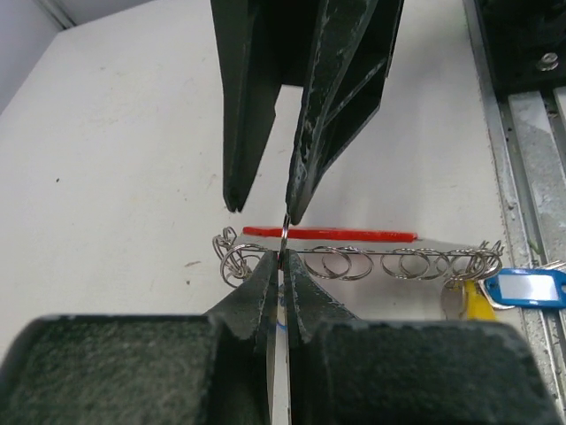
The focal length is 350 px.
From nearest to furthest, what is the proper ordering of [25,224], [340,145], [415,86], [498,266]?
[340,145], [498,266], [415,86], [25,224]

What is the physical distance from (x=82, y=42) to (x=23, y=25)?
5.64 inches

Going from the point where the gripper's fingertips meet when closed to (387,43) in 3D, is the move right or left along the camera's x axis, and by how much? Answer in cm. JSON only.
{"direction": "right", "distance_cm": 4.3}

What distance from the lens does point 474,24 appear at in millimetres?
319

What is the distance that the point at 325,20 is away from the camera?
108 mm

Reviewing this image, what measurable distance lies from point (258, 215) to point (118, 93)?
32.7cm

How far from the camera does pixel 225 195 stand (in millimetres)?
131

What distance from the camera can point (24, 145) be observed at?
0.50 metres

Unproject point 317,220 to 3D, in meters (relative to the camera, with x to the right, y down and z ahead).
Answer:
(0.026, 0.003, 0.273)

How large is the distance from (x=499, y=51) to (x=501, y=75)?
0.03 meters

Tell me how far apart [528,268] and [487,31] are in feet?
0.71

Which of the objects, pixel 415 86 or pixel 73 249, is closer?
pixel 415 86

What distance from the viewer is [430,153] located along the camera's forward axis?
26.7 cm

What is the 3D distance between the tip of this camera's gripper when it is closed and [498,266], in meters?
0.13

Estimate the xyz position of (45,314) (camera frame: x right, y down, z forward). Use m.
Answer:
(-0.222, 0.092, 0.320)

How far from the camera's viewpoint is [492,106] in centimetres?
27.2

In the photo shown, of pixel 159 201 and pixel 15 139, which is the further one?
pixel 15 139

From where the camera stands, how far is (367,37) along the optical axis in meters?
0.14

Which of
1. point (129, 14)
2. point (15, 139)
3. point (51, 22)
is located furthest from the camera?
point (51, 22)

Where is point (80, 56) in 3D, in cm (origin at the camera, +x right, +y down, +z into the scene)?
(-34.6, -27.2, 58.5)

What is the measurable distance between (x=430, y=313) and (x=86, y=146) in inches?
17.20

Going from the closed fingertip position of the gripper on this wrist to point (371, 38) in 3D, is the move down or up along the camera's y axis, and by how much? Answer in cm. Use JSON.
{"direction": "up", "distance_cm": 9.0}

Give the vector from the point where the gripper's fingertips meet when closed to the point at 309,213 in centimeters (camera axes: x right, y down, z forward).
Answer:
(2.1, -2.0, 12.8)

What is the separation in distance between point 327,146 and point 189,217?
8.11 inches

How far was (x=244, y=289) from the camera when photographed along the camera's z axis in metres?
0.10

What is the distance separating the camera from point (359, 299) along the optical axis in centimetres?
23.1

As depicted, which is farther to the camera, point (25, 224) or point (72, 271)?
point (25, 224)
